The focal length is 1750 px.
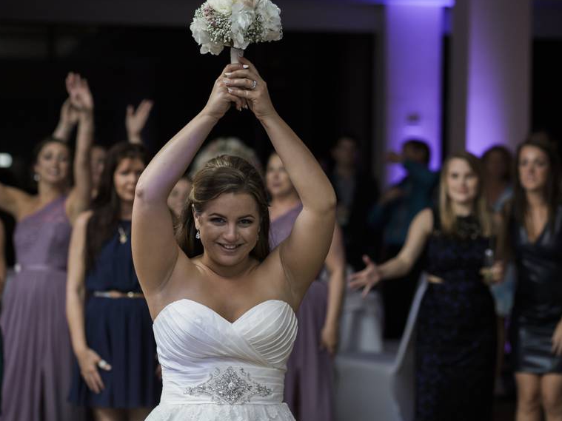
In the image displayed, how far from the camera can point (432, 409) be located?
7.89m

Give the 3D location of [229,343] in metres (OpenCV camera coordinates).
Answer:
(-0.12, 0.31, 4.12)

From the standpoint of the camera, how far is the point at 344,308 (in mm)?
10804

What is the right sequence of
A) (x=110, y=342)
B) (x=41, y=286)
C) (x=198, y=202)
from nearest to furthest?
(x=198, y=202), (x=110, y=342), (x=41, y=286)

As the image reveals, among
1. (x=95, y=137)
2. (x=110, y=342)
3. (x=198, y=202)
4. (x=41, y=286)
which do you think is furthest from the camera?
(x=95, y=137)

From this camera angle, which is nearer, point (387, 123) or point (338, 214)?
point (338, 214)

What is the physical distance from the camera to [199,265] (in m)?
4.35

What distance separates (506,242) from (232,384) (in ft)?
14.3

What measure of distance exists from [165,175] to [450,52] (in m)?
12.0

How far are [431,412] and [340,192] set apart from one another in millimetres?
6442

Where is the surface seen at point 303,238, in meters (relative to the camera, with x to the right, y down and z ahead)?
(0.06, 0.07, 4.31)

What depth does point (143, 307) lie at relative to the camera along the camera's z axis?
7.34 meters

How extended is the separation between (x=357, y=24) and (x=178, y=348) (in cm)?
1322

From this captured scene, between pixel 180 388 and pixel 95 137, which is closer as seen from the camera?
pixel 180 388

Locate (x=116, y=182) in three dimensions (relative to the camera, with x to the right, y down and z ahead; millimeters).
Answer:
(-696, -119, 7402)

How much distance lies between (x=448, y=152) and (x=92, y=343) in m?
9.34

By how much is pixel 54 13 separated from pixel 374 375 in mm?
7266

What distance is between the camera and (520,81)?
14.3 meters

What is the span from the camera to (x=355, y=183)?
14180 mm

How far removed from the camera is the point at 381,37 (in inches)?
671

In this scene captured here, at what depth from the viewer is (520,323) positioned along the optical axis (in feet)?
27.2

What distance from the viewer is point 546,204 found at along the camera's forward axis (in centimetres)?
825

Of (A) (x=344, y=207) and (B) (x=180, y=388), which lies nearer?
(B) (x=180, y=388)
